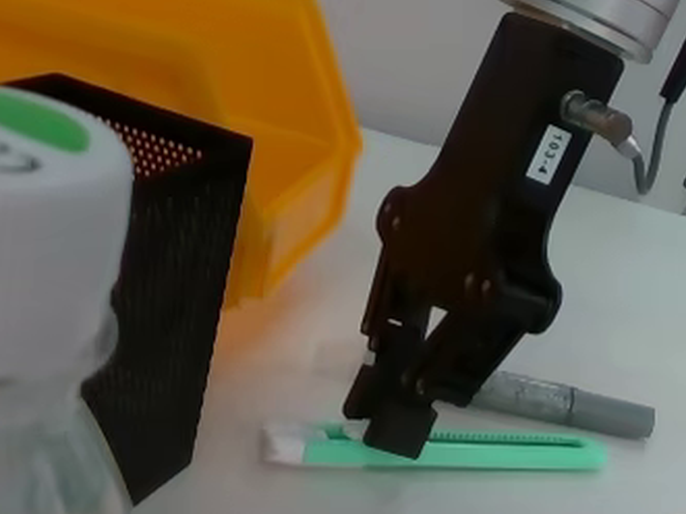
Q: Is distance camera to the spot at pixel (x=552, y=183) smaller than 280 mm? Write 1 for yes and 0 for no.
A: 0
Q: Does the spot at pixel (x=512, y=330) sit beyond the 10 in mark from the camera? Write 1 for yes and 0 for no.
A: 1
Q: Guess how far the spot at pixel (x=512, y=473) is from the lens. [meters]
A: Roughly 0.437 m from the viewpoint.
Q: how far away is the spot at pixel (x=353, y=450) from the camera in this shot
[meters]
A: The spot at pixel (x=353, y=450) sits about 0.417 m away.
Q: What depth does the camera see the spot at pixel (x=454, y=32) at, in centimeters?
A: 80.8 cm.
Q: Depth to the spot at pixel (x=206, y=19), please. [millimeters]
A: I'd estimate 554 mm.
